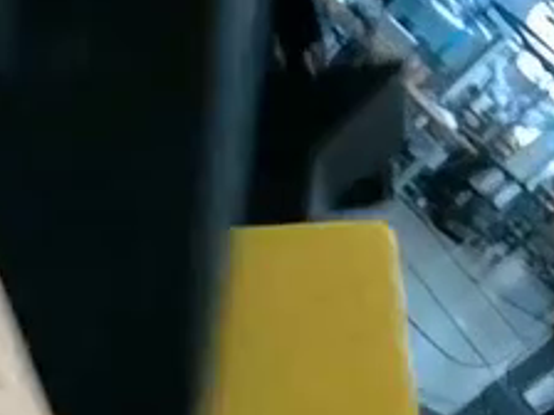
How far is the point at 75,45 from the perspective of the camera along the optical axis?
72 mm

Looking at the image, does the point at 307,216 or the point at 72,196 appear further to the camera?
the point at 307,216

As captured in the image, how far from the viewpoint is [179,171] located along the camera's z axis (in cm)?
6.9

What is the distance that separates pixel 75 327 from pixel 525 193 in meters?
5.180

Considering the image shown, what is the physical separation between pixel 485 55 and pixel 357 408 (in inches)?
206.18

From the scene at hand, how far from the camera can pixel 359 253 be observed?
0.089 m

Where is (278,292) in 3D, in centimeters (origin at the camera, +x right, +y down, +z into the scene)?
(0.0, 0.9, 8.5)

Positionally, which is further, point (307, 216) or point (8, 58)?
point (307, 216)

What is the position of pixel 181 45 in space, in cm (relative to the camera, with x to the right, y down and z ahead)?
(-0.9, -1.4, 7.1)

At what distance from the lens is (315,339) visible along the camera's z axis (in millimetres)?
83

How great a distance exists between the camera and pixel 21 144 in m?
0.071

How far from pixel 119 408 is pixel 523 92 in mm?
5231

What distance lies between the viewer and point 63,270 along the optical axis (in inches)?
2.69

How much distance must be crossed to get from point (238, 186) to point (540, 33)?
5.260 meters

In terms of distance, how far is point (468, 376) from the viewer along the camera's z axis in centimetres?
404.2

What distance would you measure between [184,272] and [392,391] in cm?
2.7

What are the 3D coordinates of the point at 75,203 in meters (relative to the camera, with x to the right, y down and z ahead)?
(-0.018, 0.000, 0.069)

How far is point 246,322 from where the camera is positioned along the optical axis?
0.272 feet

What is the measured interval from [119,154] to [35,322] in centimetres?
1.7

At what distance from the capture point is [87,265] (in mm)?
68
